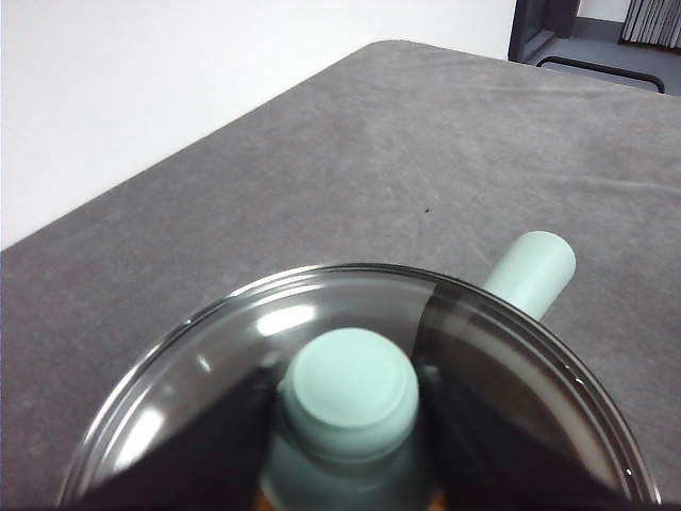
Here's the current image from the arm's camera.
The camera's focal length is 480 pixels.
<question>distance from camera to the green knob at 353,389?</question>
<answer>104 mm</answer>
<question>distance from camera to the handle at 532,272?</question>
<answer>222 mm</answer>
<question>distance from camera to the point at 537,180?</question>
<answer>478 mm</answer>
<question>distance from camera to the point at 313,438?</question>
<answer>101 mm</answer>
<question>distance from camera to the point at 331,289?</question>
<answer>192 mm</answer>
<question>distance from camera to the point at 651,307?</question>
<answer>357 mm</answer>
